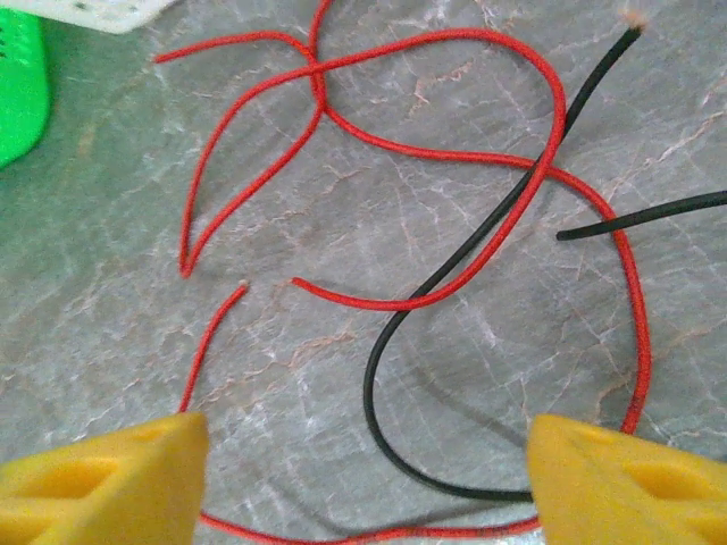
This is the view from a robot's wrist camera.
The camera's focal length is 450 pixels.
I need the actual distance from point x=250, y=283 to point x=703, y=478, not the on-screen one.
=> About 16.3 centimetres, straight-line.
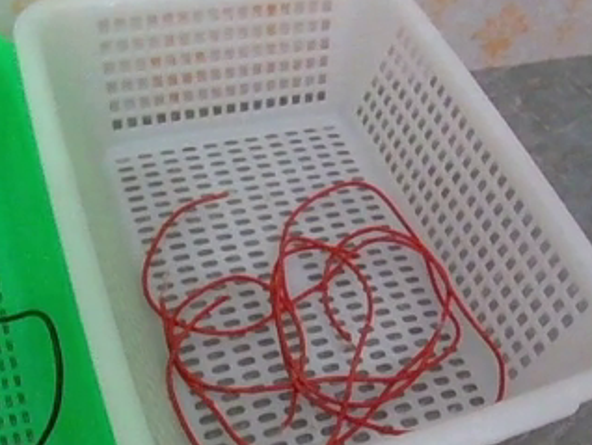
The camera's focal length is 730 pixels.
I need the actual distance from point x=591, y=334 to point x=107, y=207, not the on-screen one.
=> About 29.3 centimetres, straight-line.
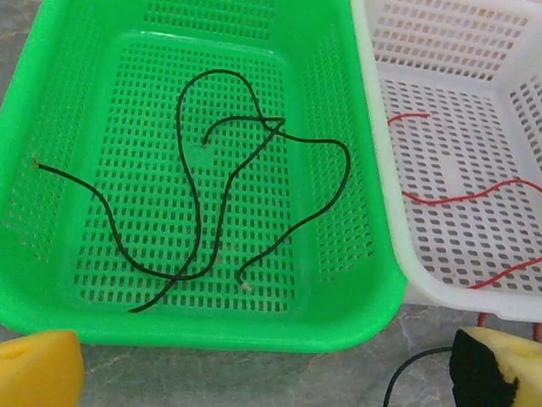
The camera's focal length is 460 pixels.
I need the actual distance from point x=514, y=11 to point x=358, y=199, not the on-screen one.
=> About 32.2 centimetres, straight-line.
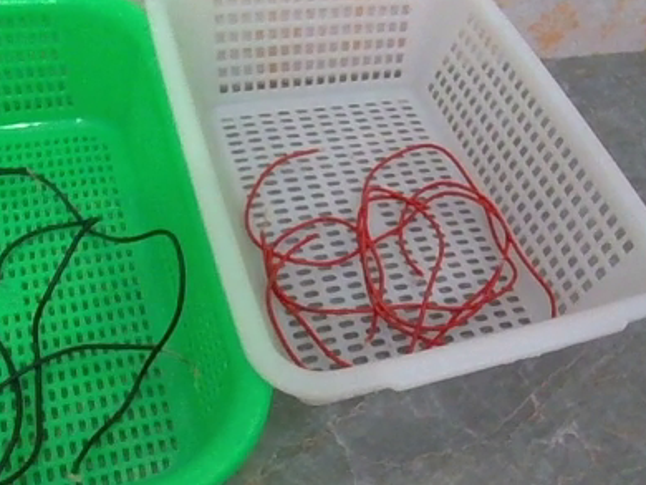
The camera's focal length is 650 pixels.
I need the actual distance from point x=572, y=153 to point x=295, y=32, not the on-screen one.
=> About 24.0 centimetres, straight-line.
